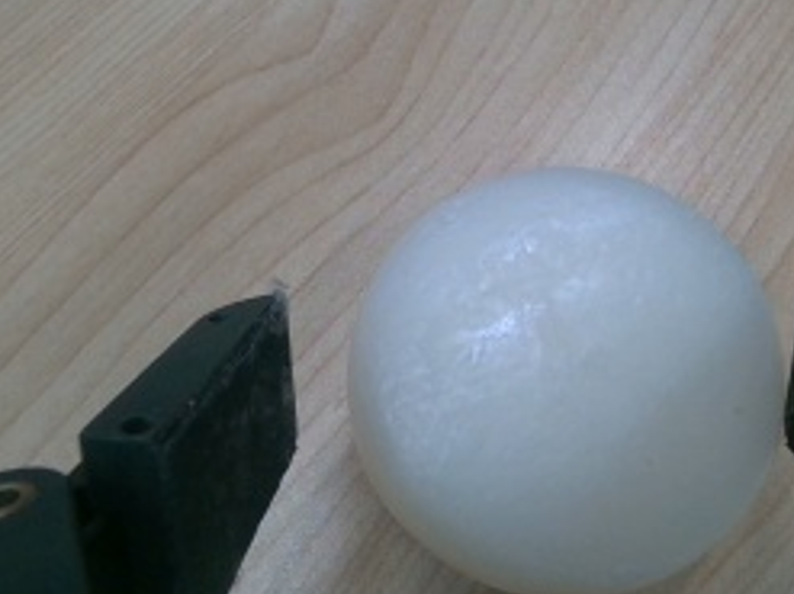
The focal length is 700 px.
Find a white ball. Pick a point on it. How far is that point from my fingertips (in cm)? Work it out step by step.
Where the fingertips would meet: pixel (529, 342), depth ≈ 11.4 cm
White ball: pixel (567, 367), depth ≈ 9.5 cm
Ahead = object depth - fingertip depth = 9.5 - 11.4 = -1.9 cm
Right of the fingertips ≈ 0.4 cm
Down from the fingertips ≈ 0.2 cm
Distance = √(ahead² + right² + down²) = √((-1.9)² + 0.4² + 0.2²) = 2.0 cm
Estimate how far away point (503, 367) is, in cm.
9.6
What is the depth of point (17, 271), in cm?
14.4
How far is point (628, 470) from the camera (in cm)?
9.2
